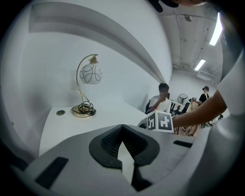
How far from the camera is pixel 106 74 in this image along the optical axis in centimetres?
53.9

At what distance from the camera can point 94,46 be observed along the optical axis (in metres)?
0.365

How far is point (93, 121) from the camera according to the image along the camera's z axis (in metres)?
0.337

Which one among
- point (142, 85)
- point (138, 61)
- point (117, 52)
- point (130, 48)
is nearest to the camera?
point (117, 52)

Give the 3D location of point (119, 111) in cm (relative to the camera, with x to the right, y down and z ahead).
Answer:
(-2.2, 13.5, 54.5)

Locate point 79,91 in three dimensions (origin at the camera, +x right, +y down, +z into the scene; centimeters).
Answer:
(-36.2, -4.6, 42.3)

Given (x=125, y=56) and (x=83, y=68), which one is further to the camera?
(x=125, y=56)

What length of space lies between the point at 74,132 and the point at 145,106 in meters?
1.347

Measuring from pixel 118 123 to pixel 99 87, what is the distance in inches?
14.63

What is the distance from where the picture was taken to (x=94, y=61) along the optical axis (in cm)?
29.1

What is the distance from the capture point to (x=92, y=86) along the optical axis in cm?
49.0

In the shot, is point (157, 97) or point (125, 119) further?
point (157, 97)

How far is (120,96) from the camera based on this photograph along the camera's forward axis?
30.72 inches

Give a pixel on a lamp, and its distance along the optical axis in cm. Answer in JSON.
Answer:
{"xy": [90, 74], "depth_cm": 26.4}

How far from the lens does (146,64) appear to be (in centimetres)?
94.0

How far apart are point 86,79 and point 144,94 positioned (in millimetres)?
1181

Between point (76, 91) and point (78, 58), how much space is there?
0.856 feet

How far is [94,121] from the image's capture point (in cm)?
34.2
